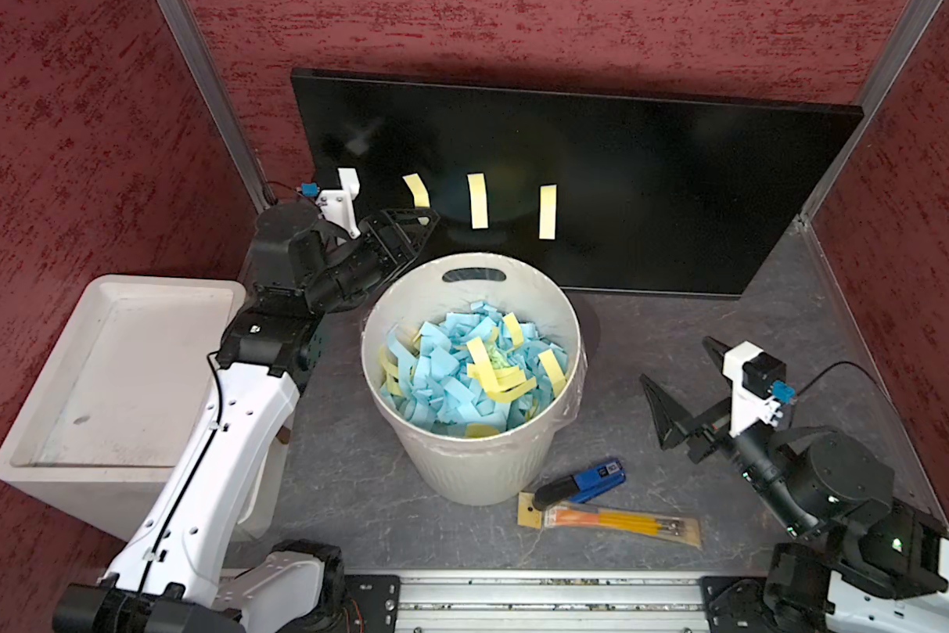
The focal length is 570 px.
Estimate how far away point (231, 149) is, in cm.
111.6
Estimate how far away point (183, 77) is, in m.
0.971
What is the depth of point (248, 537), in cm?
79.8
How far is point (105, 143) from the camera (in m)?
0.779
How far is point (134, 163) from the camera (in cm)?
83.1
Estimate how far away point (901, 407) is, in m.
0.994
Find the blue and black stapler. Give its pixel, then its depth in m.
(586, 485), 0.866 m
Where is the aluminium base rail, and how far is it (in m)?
(616, 607), 0.766 m
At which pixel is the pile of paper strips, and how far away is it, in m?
(478, 370), 0.715 m
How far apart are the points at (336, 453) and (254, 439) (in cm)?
45.2
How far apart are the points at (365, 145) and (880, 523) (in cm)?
67.1
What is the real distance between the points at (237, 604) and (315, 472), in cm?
38.9
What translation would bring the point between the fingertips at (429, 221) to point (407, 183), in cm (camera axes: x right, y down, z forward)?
-2.6, -4.7, -0.8
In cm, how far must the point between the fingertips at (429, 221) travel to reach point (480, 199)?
7.0
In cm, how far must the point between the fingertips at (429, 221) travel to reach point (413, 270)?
7.3
